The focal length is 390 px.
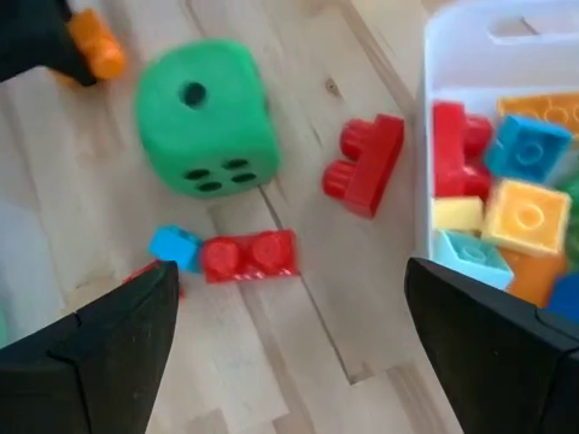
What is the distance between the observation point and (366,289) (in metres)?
0.269

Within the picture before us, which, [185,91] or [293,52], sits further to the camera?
[293,52]

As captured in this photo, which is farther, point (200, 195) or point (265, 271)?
point (200, 195)

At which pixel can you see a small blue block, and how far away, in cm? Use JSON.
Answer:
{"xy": [173, 246], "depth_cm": 26.1}

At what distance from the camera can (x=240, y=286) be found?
0.280 m

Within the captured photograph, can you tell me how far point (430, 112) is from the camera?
24.3 centimetres

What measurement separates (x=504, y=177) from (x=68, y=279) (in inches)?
12.57

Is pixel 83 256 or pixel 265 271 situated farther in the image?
pixel 83 256

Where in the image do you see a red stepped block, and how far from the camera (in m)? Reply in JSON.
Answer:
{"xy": [366, 163], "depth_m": 0.256}

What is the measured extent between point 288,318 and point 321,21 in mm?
236

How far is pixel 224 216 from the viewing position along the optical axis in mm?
294

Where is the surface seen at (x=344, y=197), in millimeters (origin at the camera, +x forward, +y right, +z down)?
(254, 34, -13)

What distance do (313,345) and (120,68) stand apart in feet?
0.889

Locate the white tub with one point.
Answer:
[508, 30]

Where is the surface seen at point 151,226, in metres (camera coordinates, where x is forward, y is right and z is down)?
(0.300, -0.108, 0.007)

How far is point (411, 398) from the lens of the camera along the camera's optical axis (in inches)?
9.88

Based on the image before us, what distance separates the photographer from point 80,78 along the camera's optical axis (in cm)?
31.5

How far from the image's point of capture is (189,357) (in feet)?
0.900

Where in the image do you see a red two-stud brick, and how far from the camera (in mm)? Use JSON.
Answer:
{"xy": [249, 254], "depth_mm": 252}

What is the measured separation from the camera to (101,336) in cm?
6.3

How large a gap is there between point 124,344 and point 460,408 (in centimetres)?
7.2
